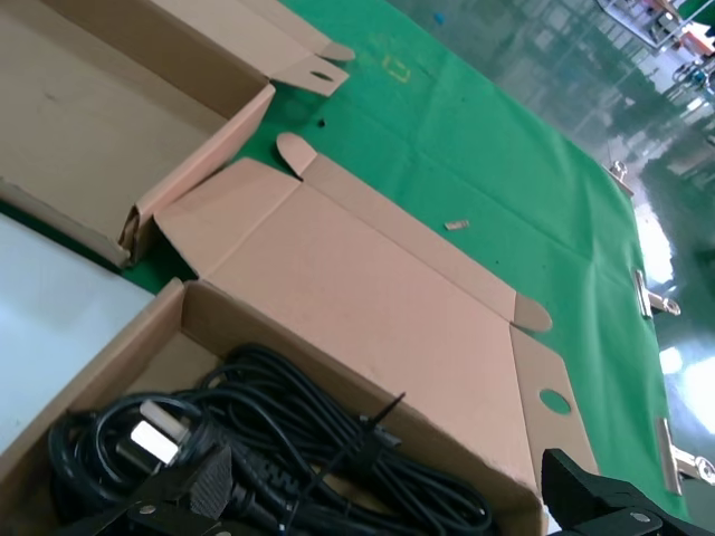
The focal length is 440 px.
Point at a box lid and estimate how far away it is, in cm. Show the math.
Location: (318, 254)
Edges: (210, 179), (588, 443)
Apparent size = √((588 − 210)² + (443 − 179)²) = 461 px
Real size ≈ 32.6 cm
Distance from the camera = focal length × real size / apparent size = 440 × 32.6 / 461 = 31.1 cm
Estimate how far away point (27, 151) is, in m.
0.28
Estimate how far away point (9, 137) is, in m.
0.28
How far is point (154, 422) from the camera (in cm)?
19.1
